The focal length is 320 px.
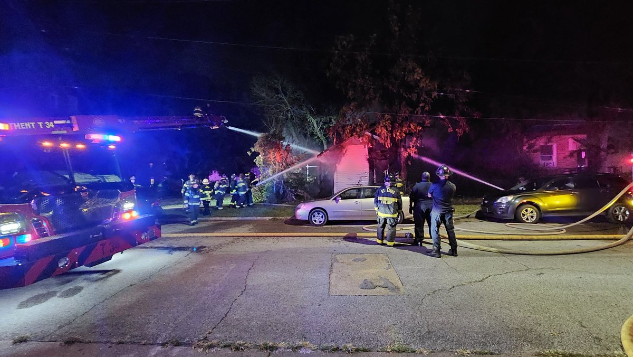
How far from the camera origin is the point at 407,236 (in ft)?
24.3

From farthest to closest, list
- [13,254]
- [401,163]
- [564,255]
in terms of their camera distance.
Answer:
1. [401,163]
2. [564,255]
3. [13,254]

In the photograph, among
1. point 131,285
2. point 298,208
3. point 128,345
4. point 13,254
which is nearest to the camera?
point 128,345

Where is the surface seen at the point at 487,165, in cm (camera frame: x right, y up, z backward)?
(1025, 81, -1902)

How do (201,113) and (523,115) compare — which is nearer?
(201,113)

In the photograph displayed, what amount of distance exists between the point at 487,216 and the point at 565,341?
7743 mm

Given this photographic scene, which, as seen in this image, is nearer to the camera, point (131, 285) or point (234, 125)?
point (131, 285)

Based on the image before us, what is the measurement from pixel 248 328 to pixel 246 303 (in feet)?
2.12

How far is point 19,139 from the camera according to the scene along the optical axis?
17.1ft

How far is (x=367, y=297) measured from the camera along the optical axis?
4.33m

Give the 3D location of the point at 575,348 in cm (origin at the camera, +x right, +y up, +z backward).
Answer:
(253, -166, -309)

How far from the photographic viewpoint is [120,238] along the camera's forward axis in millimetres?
5660

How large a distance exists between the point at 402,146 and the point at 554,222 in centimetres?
683

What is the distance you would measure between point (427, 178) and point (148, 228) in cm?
582

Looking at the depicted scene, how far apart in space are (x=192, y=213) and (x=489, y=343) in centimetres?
961

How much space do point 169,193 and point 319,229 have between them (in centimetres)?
1988

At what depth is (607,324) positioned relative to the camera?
3.51m

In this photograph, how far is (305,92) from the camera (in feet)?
49.8

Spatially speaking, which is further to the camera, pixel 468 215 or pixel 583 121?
pixel 583 121

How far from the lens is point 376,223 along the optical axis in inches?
391

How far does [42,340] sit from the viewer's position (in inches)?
138

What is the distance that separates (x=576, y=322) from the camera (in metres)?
3.56

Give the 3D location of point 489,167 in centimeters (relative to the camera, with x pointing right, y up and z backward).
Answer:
(1036, 68, -1898)
